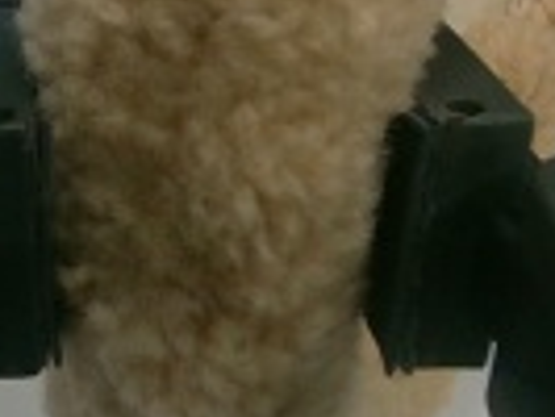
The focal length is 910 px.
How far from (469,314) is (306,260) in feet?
0.06

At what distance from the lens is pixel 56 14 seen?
0.274 feet

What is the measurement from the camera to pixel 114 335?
0.10 m

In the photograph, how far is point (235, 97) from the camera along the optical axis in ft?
0.28

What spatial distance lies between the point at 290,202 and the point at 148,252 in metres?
0.02

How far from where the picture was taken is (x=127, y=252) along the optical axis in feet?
0.30

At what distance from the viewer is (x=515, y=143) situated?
0.09 meters

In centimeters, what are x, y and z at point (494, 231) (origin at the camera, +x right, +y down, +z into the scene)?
(2.0, 0.2, 8.9)

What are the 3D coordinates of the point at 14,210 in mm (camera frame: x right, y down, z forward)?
(-25, 0, 83)

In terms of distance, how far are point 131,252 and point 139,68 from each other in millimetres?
20

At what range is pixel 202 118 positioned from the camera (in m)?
0.09

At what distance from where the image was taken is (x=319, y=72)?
0.08 m

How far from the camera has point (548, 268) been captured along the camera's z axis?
79 mm

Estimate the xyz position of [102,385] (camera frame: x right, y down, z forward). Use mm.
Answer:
(-19, 19, 100)

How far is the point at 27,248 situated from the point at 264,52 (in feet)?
0.10

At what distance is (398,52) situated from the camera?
8.4cm

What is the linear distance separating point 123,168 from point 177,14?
1.7 centimetres
